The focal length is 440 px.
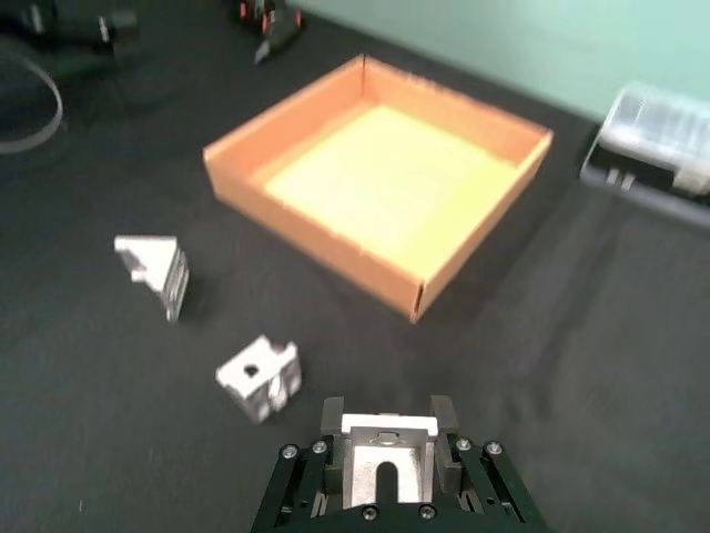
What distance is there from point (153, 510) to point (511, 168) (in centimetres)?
36.9

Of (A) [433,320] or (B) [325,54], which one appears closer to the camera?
(A) [433,320]

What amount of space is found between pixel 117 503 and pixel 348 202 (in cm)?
25.0

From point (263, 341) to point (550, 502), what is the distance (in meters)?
0.181

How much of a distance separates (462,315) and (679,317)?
0.154m

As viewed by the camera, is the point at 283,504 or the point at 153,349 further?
the point at 153,349

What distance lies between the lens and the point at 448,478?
0.136 m

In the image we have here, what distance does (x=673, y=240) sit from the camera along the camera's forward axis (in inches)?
13.66

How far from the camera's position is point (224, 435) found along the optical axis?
0.239 m

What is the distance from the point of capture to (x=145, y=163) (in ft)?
1.254

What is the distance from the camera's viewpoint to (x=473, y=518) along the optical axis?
0.336 ft

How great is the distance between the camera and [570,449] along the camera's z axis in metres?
0.242

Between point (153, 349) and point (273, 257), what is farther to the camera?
point (273, 257)

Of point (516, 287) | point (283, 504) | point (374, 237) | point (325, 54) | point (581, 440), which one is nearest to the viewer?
point (283, 504)

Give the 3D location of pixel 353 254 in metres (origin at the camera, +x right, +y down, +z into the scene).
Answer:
(-0.001, -0.008, 0.289)

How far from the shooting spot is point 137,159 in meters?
0.385

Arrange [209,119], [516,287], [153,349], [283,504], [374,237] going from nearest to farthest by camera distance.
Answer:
1. [283,504]
2. [153,349]
3. [516,287]
4. [374,237]
5. [209,119]

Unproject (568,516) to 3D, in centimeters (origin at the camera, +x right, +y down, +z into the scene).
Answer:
(10.9, 12.7, 22.1)

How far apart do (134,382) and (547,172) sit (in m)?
0.369

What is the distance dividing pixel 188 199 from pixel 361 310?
0.575 feet

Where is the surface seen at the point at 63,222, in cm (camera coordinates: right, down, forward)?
(-22.5, -3.5, 33.5)

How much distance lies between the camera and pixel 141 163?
382mm

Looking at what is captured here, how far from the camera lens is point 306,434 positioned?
0.241m
